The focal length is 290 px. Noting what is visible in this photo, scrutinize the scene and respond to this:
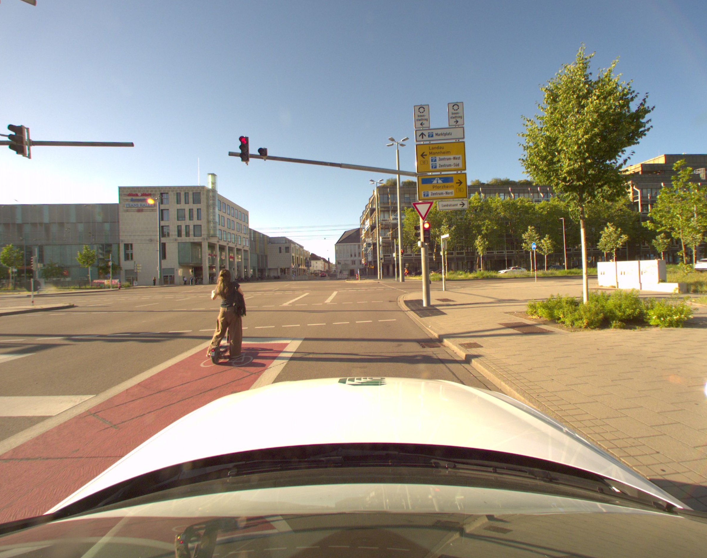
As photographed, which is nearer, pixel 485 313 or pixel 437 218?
pixel 485 313

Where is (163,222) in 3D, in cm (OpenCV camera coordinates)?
(-4015, -1183, 6129)

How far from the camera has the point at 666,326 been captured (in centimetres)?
570

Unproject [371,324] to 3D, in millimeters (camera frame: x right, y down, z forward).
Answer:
(504, 1225, 7869)

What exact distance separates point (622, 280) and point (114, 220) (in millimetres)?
80074

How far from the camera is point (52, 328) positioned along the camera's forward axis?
829 centimetres

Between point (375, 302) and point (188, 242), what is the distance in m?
61.2

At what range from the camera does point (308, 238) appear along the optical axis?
36.8 m

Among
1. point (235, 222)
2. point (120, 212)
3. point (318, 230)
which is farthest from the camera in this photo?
point (235, 222)

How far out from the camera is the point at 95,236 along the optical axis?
60609 mm

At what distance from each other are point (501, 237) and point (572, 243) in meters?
14.0

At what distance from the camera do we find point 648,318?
618 cm

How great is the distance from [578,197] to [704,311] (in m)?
4.04

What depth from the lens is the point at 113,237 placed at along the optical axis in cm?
6092

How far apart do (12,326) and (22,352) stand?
4429 mm

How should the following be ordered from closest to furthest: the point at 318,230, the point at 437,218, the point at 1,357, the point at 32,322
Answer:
the point at 1,357
the point at 32,322
the point at 318,230
the point at 437,218

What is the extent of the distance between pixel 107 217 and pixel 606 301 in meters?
79.9

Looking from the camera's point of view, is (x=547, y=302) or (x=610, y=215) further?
(x=610, y=215)

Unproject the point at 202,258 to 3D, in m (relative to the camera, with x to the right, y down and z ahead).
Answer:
(-32.20, -4.30, 61.97)

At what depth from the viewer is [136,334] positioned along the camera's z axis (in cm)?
737

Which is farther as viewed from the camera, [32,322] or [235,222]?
[235,222]

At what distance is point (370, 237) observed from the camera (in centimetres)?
6929

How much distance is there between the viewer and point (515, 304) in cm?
1005
